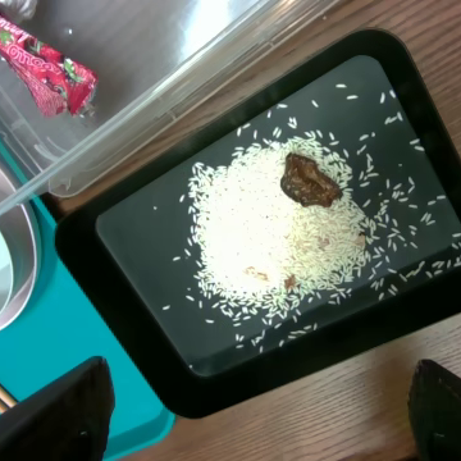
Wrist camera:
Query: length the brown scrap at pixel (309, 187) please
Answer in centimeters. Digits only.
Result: 4.1
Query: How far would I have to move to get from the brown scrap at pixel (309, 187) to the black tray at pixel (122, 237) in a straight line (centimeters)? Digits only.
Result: 16.1
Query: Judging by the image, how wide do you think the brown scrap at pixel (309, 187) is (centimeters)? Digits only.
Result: 2.7
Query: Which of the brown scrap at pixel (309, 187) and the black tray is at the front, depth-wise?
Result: brown scrap
